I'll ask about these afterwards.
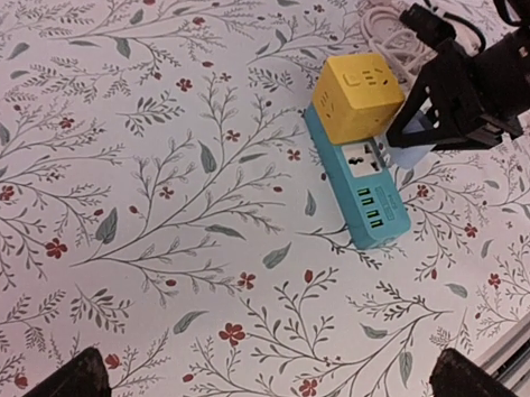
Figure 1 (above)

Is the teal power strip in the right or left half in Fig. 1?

right

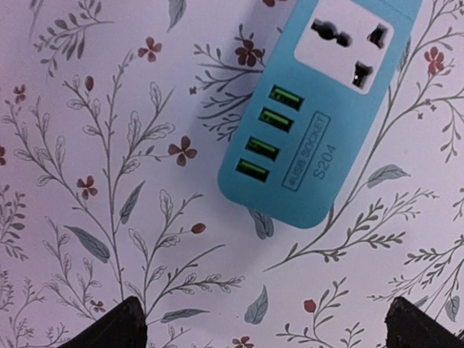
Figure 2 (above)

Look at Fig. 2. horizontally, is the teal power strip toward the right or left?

right

